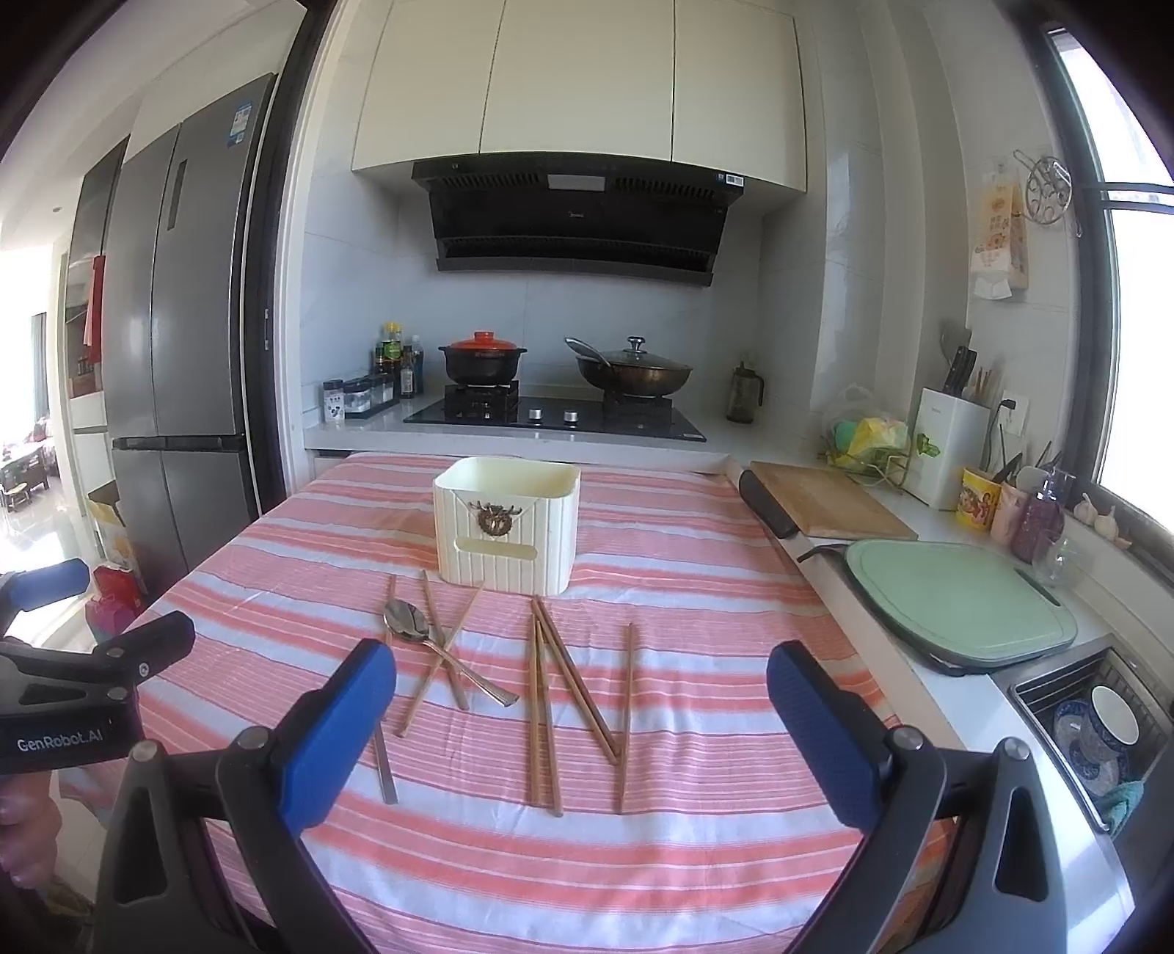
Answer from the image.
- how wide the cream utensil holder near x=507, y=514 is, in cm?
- ~16.2 centimeters
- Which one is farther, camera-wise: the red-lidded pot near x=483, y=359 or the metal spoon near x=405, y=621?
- The red-lidded pot
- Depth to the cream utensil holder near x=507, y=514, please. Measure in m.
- ~0.478 meters
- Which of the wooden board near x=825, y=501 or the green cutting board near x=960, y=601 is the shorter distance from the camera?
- The green cutting board
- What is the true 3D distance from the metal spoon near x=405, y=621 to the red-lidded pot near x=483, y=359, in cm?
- ~86.9 centimeters
